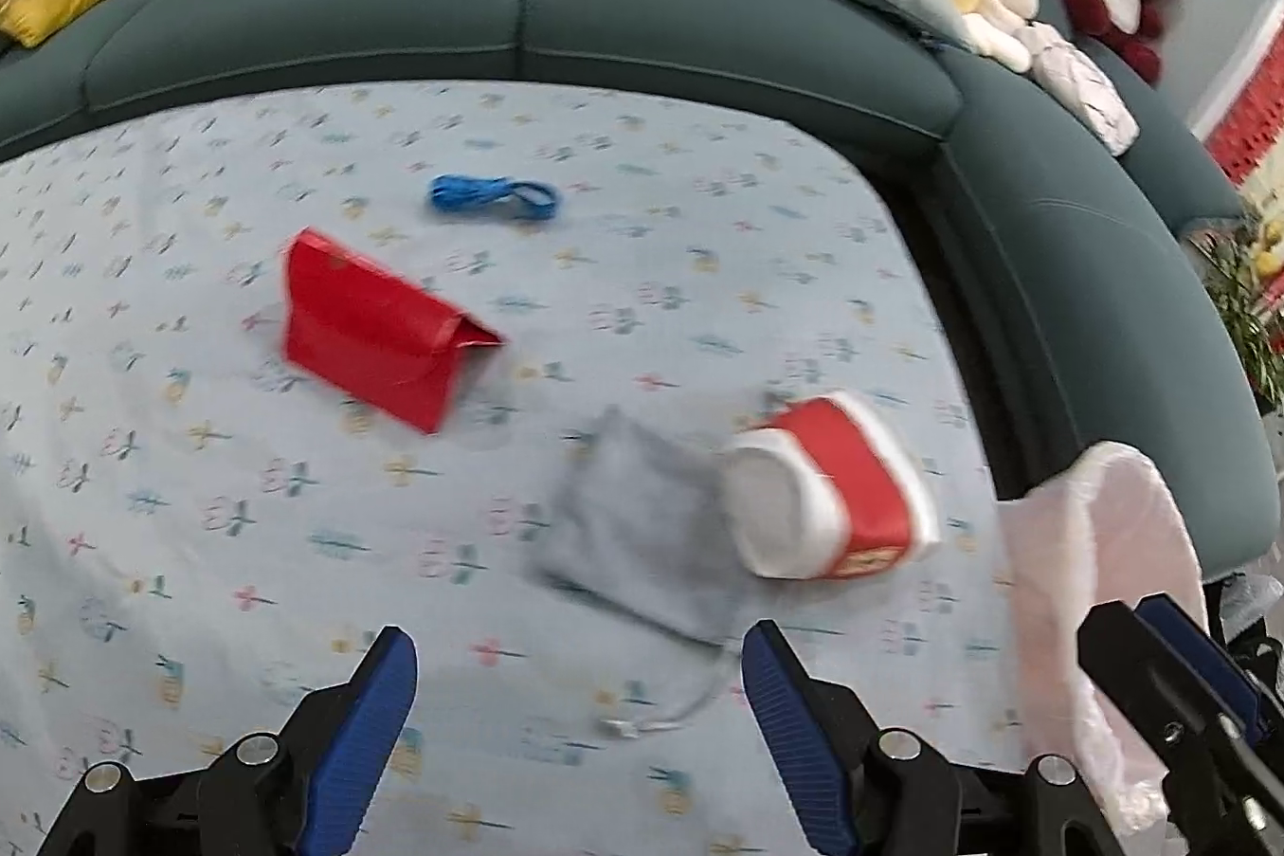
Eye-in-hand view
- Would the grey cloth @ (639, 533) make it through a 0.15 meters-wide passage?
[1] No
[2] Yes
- 2
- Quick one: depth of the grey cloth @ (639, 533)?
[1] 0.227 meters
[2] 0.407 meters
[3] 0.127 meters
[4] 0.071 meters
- 1
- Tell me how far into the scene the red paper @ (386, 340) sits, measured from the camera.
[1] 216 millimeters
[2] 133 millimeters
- 1
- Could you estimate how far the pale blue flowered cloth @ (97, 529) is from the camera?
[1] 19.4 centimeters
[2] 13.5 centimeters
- 1
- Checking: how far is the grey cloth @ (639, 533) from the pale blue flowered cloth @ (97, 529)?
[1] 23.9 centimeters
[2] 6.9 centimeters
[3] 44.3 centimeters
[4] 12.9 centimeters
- 1
